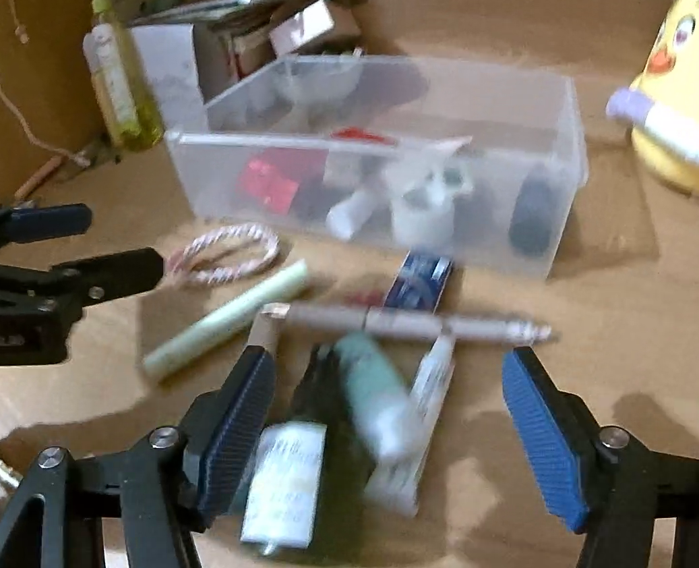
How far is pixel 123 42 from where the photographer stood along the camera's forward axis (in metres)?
0.341

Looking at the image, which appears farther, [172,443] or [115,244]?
[115,244]

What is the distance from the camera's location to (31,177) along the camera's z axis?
40.9 centimetres

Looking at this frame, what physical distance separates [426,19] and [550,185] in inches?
11.86

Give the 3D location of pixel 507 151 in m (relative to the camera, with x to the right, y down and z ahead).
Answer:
(0.132, -0.111, 0.321)

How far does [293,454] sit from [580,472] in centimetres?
9.3

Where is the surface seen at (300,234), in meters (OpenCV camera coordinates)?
(-0.033, -0.033, 0.278)

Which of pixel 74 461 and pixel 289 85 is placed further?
pixel 289 85

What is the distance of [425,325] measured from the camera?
7.67 inches

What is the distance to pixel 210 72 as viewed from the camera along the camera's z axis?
1.195 feet

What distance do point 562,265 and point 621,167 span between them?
14.9 centimetres

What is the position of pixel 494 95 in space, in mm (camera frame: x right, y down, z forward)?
(114, -149, 293)

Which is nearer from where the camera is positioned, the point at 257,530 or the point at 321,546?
the point at 257,530

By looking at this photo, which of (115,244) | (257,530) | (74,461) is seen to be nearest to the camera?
(74,461)

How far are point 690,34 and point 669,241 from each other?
15.5cm

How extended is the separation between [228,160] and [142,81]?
0.837 feet

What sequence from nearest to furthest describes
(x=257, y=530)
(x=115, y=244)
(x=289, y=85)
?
(x=257, y=530)
(x=115, y=244)
(x=289, y=85)

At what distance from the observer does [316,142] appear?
0.213 meters

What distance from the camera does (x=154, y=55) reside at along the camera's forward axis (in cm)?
35.7

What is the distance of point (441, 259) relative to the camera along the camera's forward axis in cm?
23.5

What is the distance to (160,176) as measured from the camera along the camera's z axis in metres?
0.373

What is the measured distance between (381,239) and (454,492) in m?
0.151

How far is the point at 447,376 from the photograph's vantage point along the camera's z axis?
178mm
